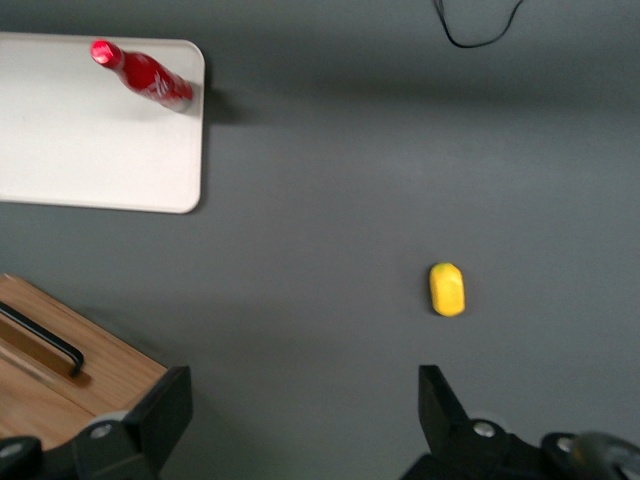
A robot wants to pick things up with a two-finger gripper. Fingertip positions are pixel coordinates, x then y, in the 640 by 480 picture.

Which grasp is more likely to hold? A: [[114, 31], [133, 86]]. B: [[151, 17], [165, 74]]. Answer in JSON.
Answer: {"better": "A", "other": "misses"}

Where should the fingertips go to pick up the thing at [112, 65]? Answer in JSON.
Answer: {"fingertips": [[108, 33], [121, 91]]}

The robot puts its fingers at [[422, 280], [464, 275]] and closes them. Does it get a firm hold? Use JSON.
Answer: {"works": true}

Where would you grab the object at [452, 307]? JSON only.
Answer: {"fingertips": [[423, 289], [465, 285]]}

